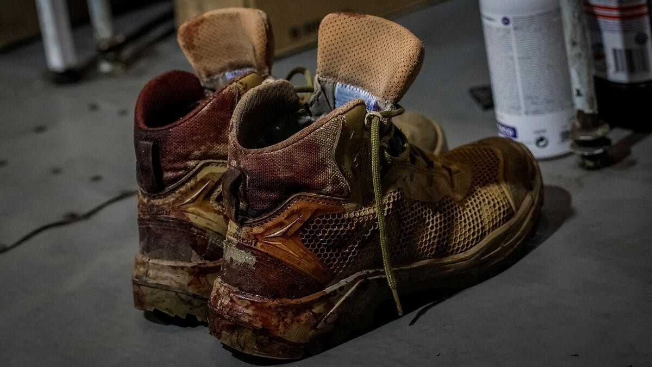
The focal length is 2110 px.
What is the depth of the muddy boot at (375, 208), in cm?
149.3
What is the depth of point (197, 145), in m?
1.55
